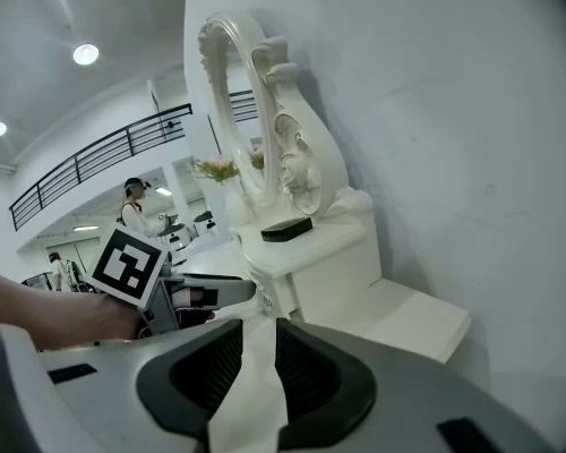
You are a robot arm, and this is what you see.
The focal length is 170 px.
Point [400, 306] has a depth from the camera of 17.6 cm.
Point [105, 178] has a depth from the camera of 256.9 cm.
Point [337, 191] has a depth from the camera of 23.6 cm.
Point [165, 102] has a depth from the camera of 314.1 cm.
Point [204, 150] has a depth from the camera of 138.4 cm.
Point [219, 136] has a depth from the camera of 132.2 cm.
